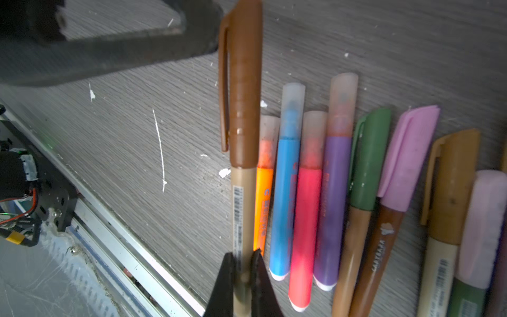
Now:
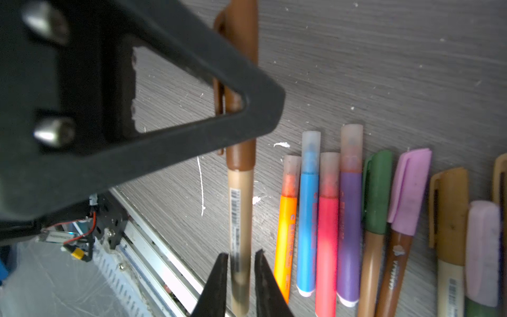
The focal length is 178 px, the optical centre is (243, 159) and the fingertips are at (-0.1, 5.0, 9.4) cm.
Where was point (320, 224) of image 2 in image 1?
[299, 200]
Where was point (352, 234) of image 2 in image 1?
[334, 211]
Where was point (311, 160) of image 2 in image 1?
[292, 122]
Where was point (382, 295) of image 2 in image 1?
[363, 278]
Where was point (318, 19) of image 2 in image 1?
out of view
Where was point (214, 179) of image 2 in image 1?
[177, 148]
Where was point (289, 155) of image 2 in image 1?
[265, 115]
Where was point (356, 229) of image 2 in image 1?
[340, 205]
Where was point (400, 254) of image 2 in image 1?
[388, 233]
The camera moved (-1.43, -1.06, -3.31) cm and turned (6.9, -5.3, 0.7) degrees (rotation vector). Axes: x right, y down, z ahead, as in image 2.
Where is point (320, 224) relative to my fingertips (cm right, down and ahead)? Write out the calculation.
Same point in image 1: (299, 200)
Lens distortion: small
Corrected for the turn = (299, 200) rotated by (-6.9, 5.3, -0.7) degrees = (321, 224)
Parallax in x = 321 - 320 = 1 px, too small to triangulate
Depth ≈ 14.8 cm
Right of the camera ≈ 6.4 cm
Down from the camera ≈ 5.0 cm
Offset = (right, down, depth) - fingertips = (6.4, 5.0, 14.8) - (-0.1, 5.0, 9.4) = (6.5, 0.0, 5.4) cm
Would closing now pinch that exact spot? no
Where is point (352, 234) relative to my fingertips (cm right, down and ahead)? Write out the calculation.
Same point in image 1: (334, 211)
Lens distortion: small
Corrected for the turn = (334, 211) rotated by (-6.9, 5.3, -0.7) degrees = (362, 238)
Parallax in x = 362 - 352 = 10 px
Pixels from centre = 362 - 243 = 119 px
Depth = (focal length · move right - pixels from centre · move ahead) / parallax = (178 · (-1.43) - 119 · (-3.31)) / 10 = (-254.54 - (-393.89)) / 10 = 139.35 / 10 = 13.9 cm
Right of the camera ≈ 8.6 cm
Down from the camera ≈ 5.5 cm
Offset = (right, down, depth) - fingertips = (8.6, 5.5, 13.9) - (-0.1, 5.0, 9.4) = (8.7, 0.5, 4.5) cm
Would closing now pinch that exact spot? no
